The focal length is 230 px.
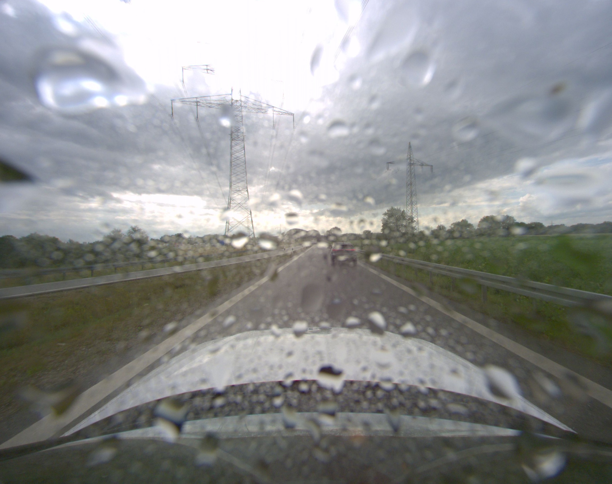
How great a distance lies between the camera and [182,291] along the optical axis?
7.84 metres

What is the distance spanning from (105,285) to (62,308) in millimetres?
3052

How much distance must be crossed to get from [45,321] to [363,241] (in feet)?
109

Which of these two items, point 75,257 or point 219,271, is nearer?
point 219,271

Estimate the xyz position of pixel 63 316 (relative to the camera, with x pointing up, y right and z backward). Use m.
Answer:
(-1.87, -6.21, -5.76)

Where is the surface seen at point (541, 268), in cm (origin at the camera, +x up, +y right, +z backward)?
(-94, 794, -788)

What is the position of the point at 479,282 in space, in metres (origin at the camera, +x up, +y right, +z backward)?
(-1.02, 4.13, -5.60)

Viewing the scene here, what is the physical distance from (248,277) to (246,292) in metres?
3.98

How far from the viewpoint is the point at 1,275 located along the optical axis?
10.8 m

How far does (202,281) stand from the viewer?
417 inches

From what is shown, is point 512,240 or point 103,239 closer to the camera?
point 512,240

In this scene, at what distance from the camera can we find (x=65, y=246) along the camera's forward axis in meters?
61.3

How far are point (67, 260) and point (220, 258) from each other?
59.2m

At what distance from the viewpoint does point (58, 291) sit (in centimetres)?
771

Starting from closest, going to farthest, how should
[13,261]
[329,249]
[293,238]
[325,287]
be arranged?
[325,287], [329,249], [293,238], [13,261]

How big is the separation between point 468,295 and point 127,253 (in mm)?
69969

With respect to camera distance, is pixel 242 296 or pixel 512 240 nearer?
pixel 242 296

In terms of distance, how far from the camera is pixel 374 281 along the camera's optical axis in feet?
29.0

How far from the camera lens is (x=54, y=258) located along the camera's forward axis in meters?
57.1

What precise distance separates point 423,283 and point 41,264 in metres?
83.6

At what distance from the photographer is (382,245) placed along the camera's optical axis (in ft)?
102

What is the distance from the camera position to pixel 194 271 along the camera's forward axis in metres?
13.0

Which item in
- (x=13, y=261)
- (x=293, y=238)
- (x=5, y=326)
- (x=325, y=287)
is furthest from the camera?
(x=13, y=261)
